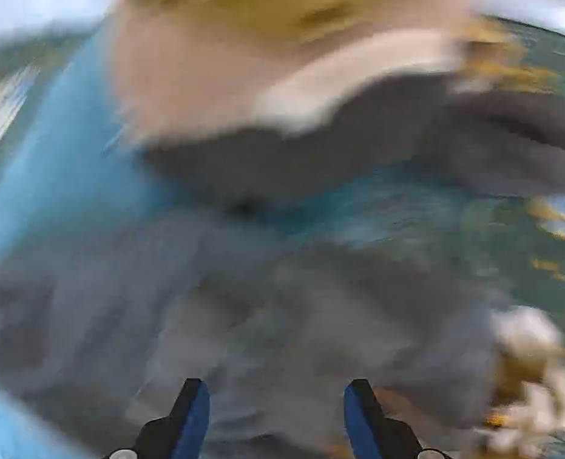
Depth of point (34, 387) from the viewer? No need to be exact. about 11 inches
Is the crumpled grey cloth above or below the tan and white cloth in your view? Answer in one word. Below
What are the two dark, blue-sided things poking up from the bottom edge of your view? They are the fingers of the gripper.
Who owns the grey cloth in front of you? I can't tell from the photo who owns the grey cloth.
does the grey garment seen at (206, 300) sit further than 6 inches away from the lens yes
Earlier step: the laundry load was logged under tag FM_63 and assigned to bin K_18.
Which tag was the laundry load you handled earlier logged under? The laundry load was logged under tag FM_63.
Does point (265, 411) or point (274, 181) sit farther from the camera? point (274, 181)
